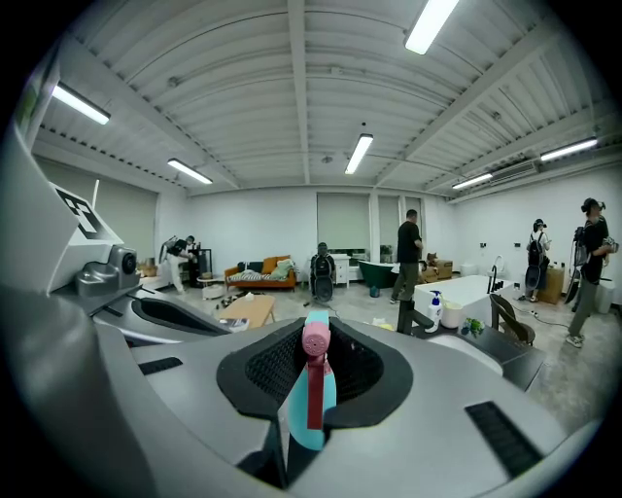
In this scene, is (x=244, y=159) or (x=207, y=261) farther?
(x=207, y=261)

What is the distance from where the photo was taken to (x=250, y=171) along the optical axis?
123.77 inches

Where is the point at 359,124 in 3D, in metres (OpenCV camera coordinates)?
(0.649, -1.858, 1.790)

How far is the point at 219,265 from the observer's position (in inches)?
144.70

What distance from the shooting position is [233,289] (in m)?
3.203

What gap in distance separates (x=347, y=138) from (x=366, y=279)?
3129mm

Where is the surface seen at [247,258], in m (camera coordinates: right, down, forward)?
(-1.863, 0.286, 3.745)

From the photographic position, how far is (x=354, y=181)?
146.60 inches

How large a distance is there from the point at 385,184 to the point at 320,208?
2004mm

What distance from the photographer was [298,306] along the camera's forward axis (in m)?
2.528

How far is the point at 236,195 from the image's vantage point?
3.711 meters

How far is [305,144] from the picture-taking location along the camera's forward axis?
203.7 cm

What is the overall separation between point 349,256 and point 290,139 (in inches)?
117.32

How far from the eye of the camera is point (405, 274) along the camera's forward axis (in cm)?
219.7

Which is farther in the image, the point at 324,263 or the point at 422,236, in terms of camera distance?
the point at 422,236

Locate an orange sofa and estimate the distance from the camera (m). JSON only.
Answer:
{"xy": [268, 268], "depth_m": 3.534}

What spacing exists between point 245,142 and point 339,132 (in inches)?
63.37

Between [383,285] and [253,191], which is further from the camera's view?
[253,191]
